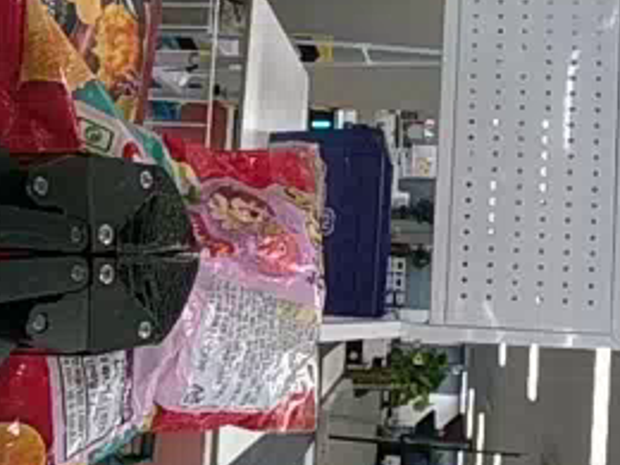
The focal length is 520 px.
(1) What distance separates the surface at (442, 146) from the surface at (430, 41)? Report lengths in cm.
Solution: ~190.9 centimeters.
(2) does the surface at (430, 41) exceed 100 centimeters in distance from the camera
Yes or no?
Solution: Yes.
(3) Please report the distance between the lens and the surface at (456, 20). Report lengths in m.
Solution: ~0.524 meters.
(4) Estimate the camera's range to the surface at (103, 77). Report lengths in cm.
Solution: ~49.2 centimeters.
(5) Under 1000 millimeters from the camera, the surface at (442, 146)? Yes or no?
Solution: Yes.
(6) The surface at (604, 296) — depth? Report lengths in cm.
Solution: ~47.2 centimeters.
